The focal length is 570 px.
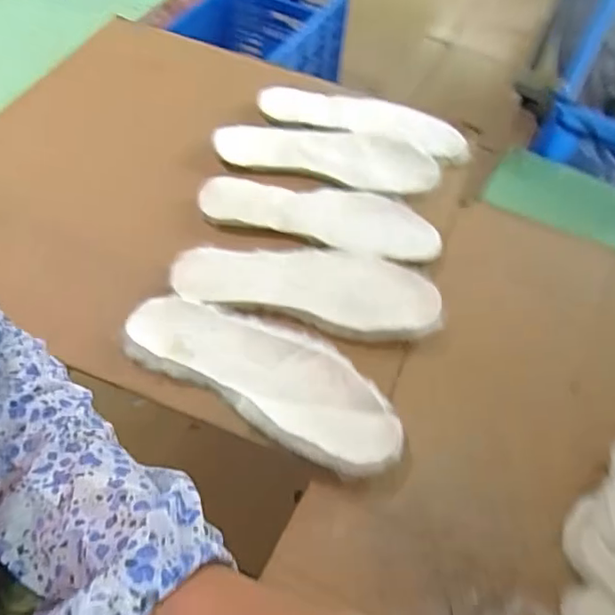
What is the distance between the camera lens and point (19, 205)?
0.614 m

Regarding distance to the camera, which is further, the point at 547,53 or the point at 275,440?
the point at 547,53

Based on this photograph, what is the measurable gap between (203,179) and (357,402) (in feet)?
1.076

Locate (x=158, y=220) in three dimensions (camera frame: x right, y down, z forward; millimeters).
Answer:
(-167, -97, 636)

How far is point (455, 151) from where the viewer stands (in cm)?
74.9

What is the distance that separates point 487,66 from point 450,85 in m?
0.136

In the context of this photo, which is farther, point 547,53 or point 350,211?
point 547,53

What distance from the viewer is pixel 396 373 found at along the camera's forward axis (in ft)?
1.885

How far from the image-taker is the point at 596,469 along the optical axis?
51.4cm

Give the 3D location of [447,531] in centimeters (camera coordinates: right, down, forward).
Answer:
(12.0, 19.3, 48.9)

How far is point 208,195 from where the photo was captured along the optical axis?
0.668 meters

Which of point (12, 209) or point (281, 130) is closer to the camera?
point (12, 209)

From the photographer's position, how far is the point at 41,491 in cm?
23.9

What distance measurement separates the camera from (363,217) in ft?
2.192

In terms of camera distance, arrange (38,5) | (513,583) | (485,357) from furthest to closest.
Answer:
(38,5) > (485,357) > (513,583)

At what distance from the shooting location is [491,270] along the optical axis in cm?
64.6

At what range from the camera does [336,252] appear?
63.3 cm

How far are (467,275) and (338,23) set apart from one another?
1.256 m

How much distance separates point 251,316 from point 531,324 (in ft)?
0.977

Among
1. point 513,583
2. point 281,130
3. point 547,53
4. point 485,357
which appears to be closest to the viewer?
point 513,583

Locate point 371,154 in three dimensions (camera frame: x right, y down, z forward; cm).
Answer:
(8.2, -19.6, 72.7)

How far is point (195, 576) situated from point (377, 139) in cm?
63.3

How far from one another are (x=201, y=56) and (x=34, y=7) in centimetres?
30.9
